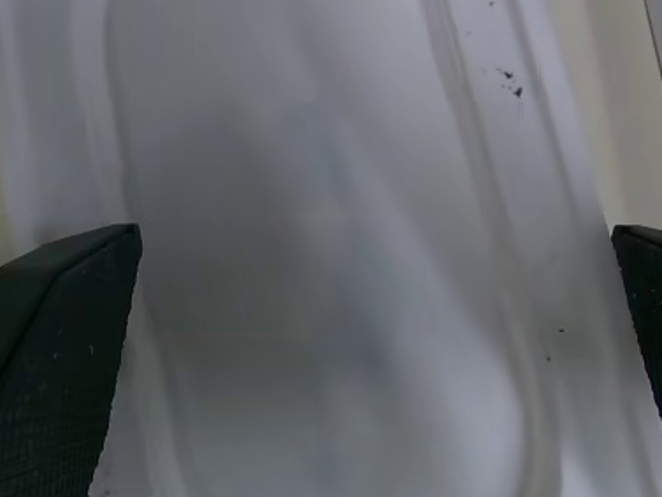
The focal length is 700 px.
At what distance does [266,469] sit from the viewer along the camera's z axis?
0.101 metres

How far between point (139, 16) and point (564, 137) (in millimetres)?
78

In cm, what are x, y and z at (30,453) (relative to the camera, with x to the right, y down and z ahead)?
(-2.8, 1.9, 6.5)

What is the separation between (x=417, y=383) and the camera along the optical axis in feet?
0.358

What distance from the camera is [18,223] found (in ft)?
0.322

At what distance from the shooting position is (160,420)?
0.320 ft

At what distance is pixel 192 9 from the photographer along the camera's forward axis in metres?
0.109

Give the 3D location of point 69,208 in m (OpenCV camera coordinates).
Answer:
(-0.039, -0.006, 0.100)

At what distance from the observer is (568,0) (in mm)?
149

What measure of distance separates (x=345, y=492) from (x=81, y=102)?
0.232 feet

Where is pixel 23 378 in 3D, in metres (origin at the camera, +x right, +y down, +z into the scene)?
(-0.028, 0.012, 0.063)

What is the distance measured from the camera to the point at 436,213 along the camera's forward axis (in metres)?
0.115

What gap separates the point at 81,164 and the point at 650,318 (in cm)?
8.4

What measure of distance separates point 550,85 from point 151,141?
2.96 inches

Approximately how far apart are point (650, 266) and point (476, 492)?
0.143 feet

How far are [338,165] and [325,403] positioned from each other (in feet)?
0.123

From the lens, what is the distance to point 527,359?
0.375 feet

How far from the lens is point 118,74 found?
10.5 cm
